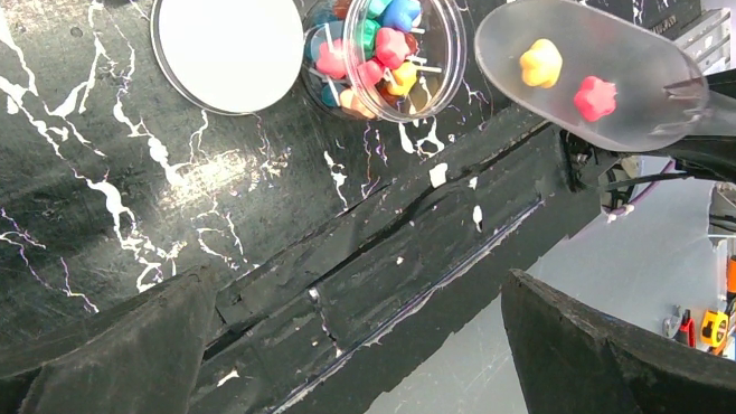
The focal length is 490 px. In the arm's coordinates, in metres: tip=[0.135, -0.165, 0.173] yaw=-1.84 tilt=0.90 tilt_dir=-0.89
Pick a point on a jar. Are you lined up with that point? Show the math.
Jar: pixel (387, 48)
Going straight down, the gripper lands at: (191, 207)
Offset right in the image ≈ 0.100 m
Offset up in the image ≈ 0.090 m
Image right, in the arm's axes = (cos(yaw), sin(yaw)) = (cos(-1.84), sin(-1.84)) = (-0.266, -0.964)
Image up, in the arm's axes = (-sin(yaw), cos(yaw)) = (0.964, -0.266)
Move = offset right × image right + offset up × image up = 0.100 × (-0.266, -0.964) + 0.090 × (0.964, -0.266) = (0.060, -0.120) m
New position = tip + move = (0.135, -0.165) + (0.060, -0.120) = (0.195, -0.285) m
Length of the move = √(0.060² + (-0.120)²) = 0.134 m
Lined up (within 0.02 m)? 0.134 ≥ 0.02, so no
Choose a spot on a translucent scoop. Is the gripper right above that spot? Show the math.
Translucent scoop: pixel (611, 50)
Going straight down, the gripper lands at: (191, 207)
Offset right in the image ≈ 0.161 m
Offset up in the image ≈ 0.083 m
Image right, in the arm's axes = (cos(yaw), sin(yaw)) = (cos(-1.84), sin(-1.84)) = (-0.266, -0.964)
Image up, in the arm's axes = (-sin(yaw), cos(yaw)) = (0.964, -0.266)
Move = offset right × image right + offset up × image up = 0.161 × (-0.266, -0.964) + 0.083 × (0.964, -0.266) = (0.037, -0.177) m
New position = tip + move = (0.135, -0.165) + (0.037, -0.177) = (0.172, -0.342) m
Length of the move = √(0.037² + (-0.177)²) = 0.181 m
Lined up (within 0.02 m)? 0.181 ≥ 0.02, so no
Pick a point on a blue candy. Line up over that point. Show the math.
Blue candy: pixel (397, 18)
Going straight down, the gripper lands at: (191, 207)
Offset right in the image ≈ 0.109 m
Offset up in the image ≈ 0.107 m
Image right, in the arm's axes = (cos(yaw), sin(yaw)) = (cos(-1.84), sin(-1.84)) = (-0.266, -0.964)
Image up, in the arm's axes = (-sin(yaw), cos(yaw)) = (0.964, -0.266)
Move = offset right × image right + offset up × image up = 0.109 × (-0.266, -0.964) + 0.107 × (0.964, -0.266) = (0.074, -0.134) m
New position = tip + move = (0.135, -0.165) + (0.074, -0.134) = (0.209, -0.299) m
Length of the move = √(0.074² + (-0.134)²) = 0.153 m
Lined up to begin with (within 0.02 m)? 0.153 ≥ 0.02, so no
